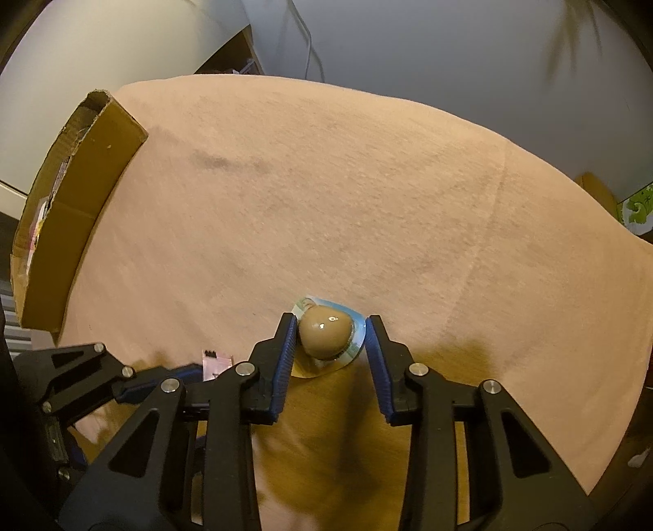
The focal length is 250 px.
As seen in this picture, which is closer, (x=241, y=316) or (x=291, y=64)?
(x=241, y=316)

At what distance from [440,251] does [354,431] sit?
10.7 centimetres

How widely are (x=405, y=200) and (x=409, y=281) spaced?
0.149 feet

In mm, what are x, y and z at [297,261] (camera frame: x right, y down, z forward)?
(-16, 2, 134)

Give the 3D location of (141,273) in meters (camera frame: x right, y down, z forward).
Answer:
(-0.135, 0.011, 0.146)

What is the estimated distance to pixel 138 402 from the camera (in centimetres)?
8.3

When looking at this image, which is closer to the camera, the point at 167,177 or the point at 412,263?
the point at 412,263

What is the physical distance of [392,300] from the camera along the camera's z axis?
12.3 centimetres

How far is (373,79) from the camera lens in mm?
511

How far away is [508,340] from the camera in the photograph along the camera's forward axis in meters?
0.109

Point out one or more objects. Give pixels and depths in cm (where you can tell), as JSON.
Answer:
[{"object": "brown jelly cup", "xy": [325, 335], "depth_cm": 10.8}, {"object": "cardboard box", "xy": [78, 213]}]

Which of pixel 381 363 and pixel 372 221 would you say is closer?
pixel 381 363

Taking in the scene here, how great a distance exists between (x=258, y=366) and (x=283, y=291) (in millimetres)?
60

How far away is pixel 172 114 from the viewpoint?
0.179 metres

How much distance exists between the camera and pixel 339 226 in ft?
0.444

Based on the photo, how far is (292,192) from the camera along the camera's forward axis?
5.64 inches

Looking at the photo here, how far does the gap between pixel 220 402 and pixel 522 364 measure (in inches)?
5.97

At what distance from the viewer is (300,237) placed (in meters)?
0.137
